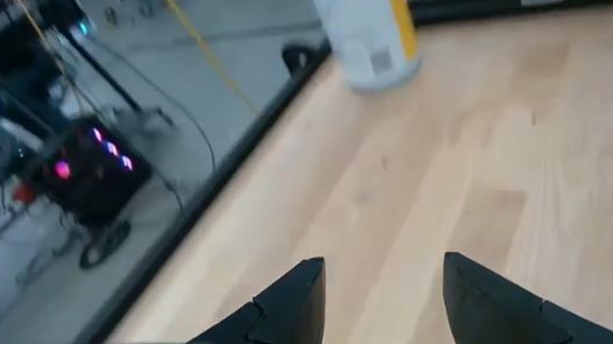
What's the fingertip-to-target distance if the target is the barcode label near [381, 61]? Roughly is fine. 0.40 meters.
